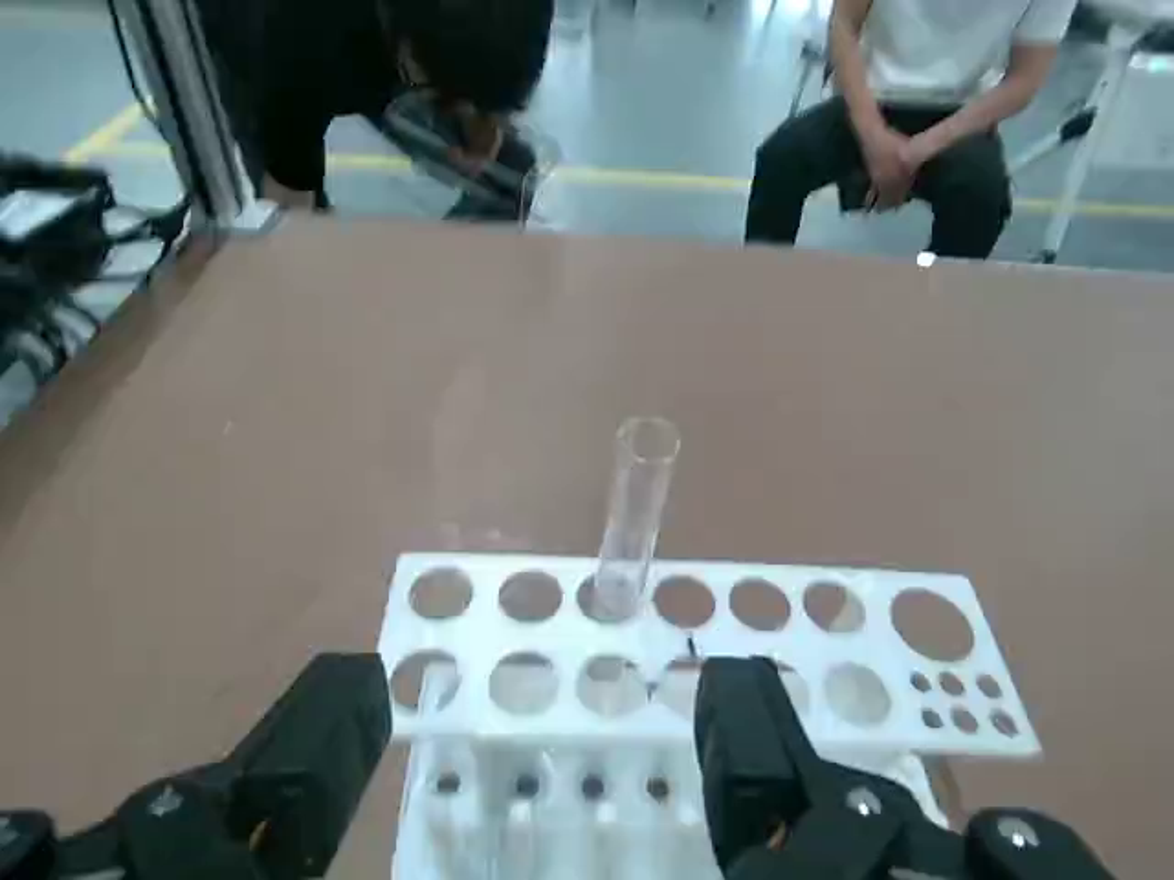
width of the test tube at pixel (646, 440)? 15 mm wide.
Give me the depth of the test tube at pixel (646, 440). Roughly 206 mm from the viewpoint.
